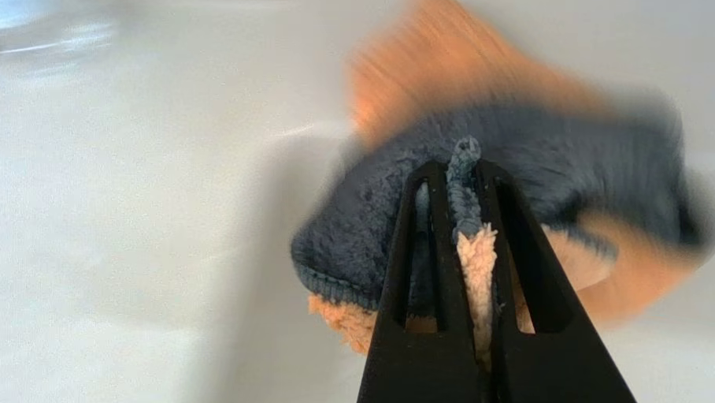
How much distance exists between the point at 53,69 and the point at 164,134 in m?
0.111

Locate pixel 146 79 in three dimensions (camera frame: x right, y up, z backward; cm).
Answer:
(-13.5, 7.9, -34.6)

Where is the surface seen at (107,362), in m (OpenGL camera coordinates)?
(-0.123, -0.080, -0.270)

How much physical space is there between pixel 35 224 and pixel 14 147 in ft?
0.207

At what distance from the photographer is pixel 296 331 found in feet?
0.840

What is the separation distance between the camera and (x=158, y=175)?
1.026 feet

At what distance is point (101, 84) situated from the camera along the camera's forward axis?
35.3 centimetres

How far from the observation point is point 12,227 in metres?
0.318

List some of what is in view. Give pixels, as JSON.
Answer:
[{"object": "towel", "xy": [461, 69]}]

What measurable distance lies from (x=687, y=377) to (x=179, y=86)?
336 mm

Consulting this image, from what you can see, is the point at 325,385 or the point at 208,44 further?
the point at 208,44

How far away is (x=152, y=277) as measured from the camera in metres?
0.285

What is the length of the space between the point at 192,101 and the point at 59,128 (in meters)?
0.089

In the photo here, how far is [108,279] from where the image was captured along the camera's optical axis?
11.43 inches

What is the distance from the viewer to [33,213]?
1.049 feet

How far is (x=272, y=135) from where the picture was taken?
30.4 cm
